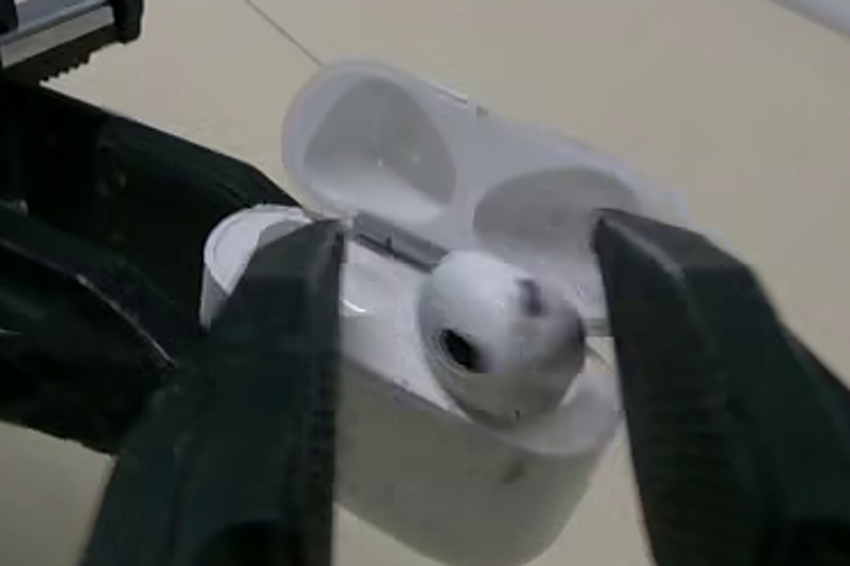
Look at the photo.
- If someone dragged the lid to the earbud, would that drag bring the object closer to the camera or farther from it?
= closer
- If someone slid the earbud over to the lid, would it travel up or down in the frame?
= up
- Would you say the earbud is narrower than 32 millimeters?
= Yes.
